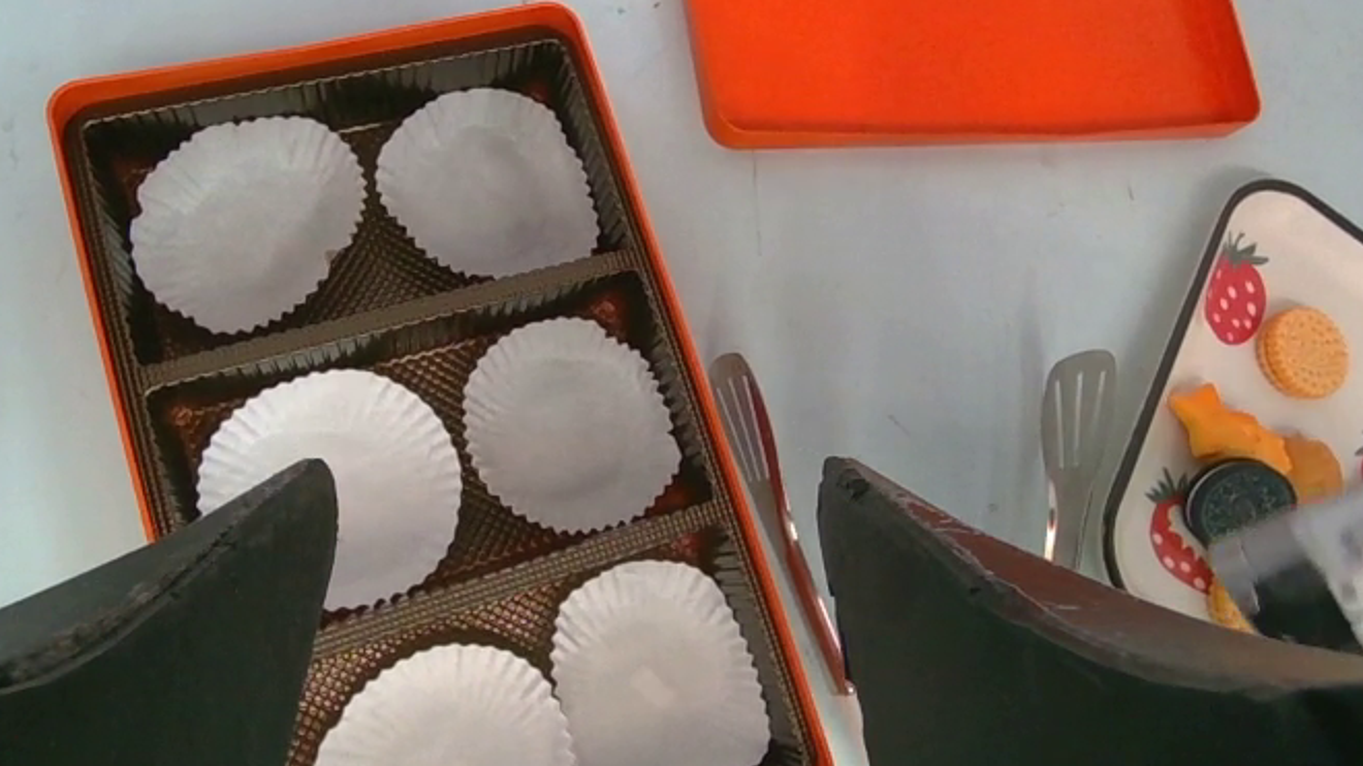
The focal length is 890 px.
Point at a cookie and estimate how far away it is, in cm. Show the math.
Location: (1300, 341)
Opposite edges: (1303, 308), (1303, 397)
Size in the image = 397 − 308 = 89 px
True size ≈ 4.7 cm
Distance = focal length × true size / size in the image = 890 × 4.7 / 89 = 47.0 cm
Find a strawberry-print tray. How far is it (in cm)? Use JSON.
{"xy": [1289, 259], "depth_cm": 47.6}
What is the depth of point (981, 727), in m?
0.089
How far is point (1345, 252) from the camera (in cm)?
47.7
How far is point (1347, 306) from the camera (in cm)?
47.8
